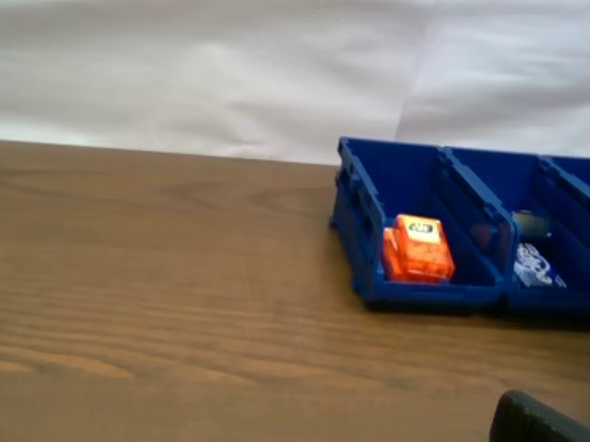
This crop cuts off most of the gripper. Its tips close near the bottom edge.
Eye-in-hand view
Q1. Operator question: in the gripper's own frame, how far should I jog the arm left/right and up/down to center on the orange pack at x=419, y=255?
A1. right: 12.3 centimeters, down: 11.6 centimeters

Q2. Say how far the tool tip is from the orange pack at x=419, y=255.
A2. 32.5 centimeters

